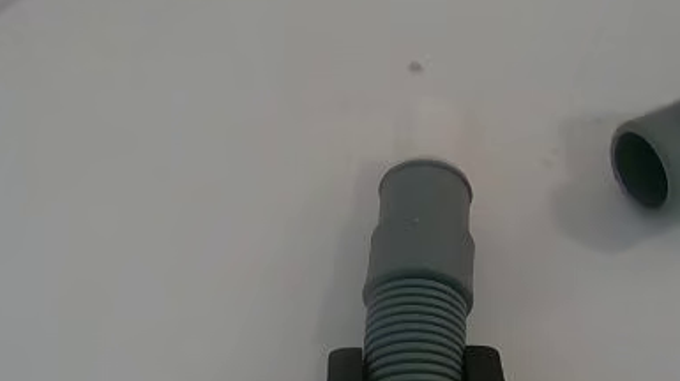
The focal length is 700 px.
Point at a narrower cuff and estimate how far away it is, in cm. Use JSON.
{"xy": [426, 226], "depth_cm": 15.8}
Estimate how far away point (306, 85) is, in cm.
19.6
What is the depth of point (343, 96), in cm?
19.6
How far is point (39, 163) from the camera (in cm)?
17.0
